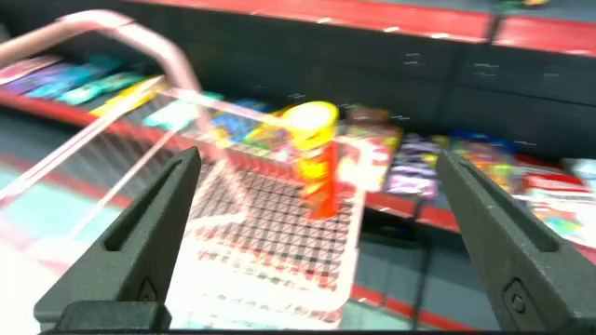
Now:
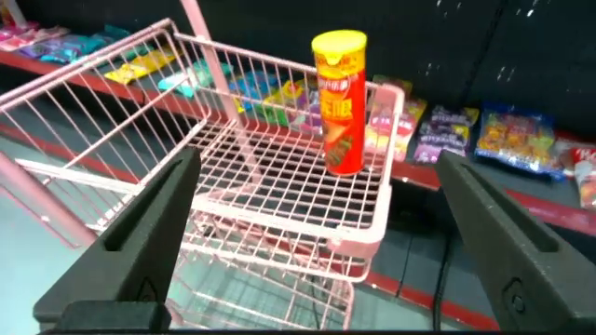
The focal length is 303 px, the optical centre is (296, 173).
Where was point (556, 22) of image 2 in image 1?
[510, 64]
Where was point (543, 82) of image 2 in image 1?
[503, 113]
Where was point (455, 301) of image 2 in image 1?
[433, 309]
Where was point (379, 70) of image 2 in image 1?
[357, 99]
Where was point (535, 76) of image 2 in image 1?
[496, 108]
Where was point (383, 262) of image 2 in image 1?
[366, 275]
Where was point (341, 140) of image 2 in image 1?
[317, 193]
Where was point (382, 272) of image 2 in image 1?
[365, 283]
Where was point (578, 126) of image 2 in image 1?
[536, 150]
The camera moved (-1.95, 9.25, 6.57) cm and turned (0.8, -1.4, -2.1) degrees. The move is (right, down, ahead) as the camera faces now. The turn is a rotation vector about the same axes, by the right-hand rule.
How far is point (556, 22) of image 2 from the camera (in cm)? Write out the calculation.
Same point in image 1: (510, 64)
Lens distortion: small
Corrected for the turn = (510, 64) rotated by (-0.8, 1.4, 2.1) degrees = (524, 75)
Disparity in y = 75 - 22 = 53 px
Pixels from centre = 75 - 173 = -98 px
Depth = (focal length · move down - pixels from centre · move ahead) / disparity = (303 · 9.25 - (-98) · 6.57) / 53 = (2802.75 - (-643.86)) / 53 = 3446.61 / 53 = 65.0 cm
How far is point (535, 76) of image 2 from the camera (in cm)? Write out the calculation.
Same point in image 1: (496, 108)
Lens distortion: small
Corrected for the turn = (496, 108) rotated by (-0.8, 1.4, 2.1) degrees = (508, 119)
Disparity in y = 119 - 76 = 43 px
Pixels from centre = 119 - 173 = -54 px
Depth = (focal length · move down - pixels from centre · move ahead) / disparity = (303 · 9.25 - (-54) · 6.57) / 43 = (2802.75 - (-354.78)) / 43 = 3157.53 / 43 = 73.4 cm
